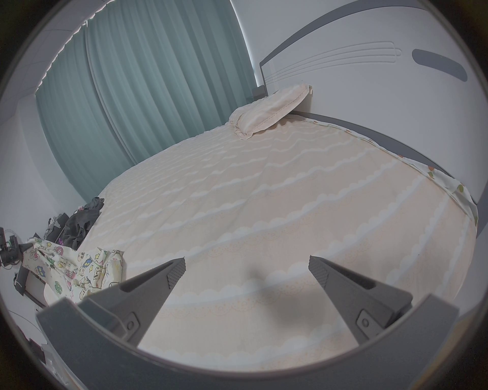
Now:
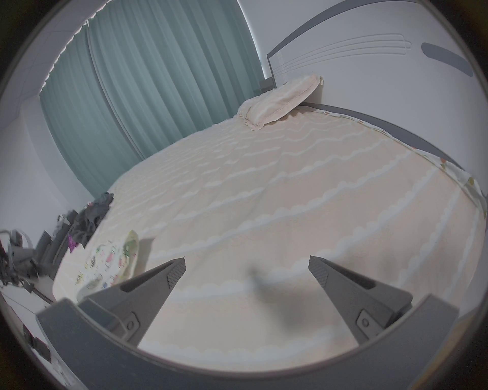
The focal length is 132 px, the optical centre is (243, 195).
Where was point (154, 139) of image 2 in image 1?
[146, 144]
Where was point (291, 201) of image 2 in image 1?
[271, 214]
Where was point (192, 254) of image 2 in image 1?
hidden
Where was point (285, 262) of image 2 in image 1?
[260, 274]
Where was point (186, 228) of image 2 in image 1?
[171, 237]
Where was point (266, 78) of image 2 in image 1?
[258, 85]
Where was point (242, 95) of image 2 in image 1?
[235, 102]
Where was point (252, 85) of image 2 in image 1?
[244, 92]
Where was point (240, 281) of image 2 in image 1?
[217, 291]
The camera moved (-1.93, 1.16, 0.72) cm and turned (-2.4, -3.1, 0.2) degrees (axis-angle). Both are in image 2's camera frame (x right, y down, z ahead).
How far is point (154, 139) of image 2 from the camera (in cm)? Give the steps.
Match in image 1: (146, 144)
Lens distortion: too large to triangulate
Depth by eye ≈ 133.7 cm
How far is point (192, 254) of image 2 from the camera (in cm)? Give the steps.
Match in image 1: hidden, so can't triangulate
Depth by eye ≈ 18.8 cm
